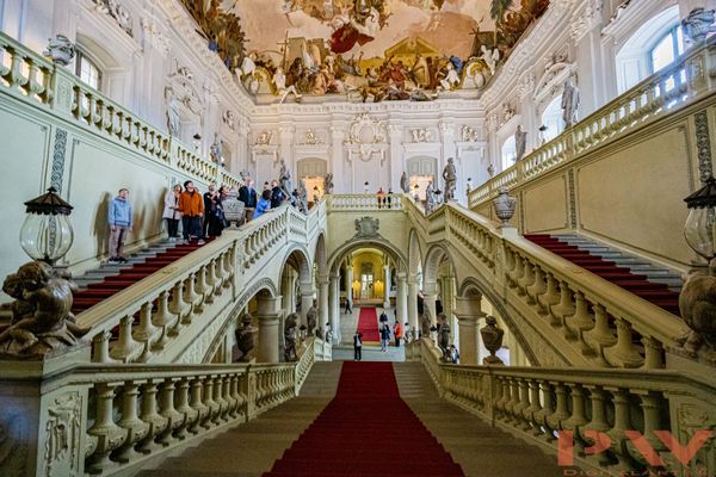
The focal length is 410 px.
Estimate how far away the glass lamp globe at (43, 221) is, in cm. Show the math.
Edge pixels: (51, 186), (51, 265)
True span ≈ 39.0 cm
Apparent span = 265 - 186 = 79 px
Depth = focal length · true span / apparent span = 410 · 39.0 / 79 = 202.4 cm
